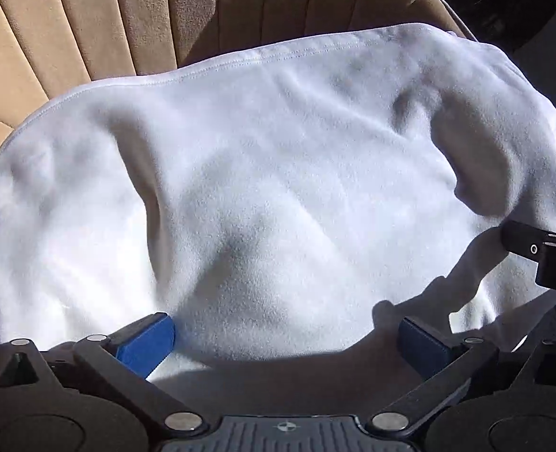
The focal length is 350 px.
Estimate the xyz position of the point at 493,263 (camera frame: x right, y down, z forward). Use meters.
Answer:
(0.113, 0.019, 0.161)

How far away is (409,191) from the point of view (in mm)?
168

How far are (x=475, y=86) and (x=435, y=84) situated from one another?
28 millimetres

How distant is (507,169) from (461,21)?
22.0 cm

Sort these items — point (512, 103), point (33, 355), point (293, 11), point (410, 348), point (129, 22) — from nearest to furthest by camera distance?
point (33, 355), point (410, 348), point (512, 103), point (129, 22), point (293, 11)

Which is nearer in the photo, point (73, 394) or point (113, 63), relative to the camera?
point (73, 394)

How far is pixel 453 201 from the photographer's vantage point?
173 mm

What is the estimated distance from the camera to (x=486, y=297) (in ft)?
0.506

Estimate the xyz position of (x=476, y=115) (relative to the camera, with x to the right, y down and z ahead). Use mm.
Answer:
(120, -68, 184)

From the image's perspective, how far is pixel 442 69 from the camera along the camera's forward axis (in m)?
0.197

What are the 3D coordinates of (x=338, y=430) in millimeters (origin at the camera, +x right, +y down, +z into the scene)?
(11, 38, 57)

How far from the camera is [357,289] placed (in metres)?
0.145

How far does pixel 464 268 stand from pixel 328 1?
30.6 cm

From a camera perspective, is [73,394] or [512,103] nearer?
[73,394]

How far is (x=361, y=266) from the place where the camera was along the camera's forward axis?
0.490 ft

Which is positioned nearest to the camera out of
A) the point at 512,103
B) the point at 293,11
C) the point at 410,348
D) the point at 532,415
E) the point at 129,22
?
the point at 532,415

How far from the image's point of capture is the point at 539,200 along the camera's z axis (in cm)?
16.9

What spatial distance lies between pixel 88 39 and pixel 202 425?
324 millimetres

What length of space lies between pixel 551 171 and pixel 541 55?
83.9cm

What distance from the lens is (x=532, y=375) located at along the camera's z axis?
6.4 cm

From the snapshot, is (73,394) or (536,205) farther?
(536,205)

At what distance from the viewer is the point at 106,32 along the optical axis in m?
0.261
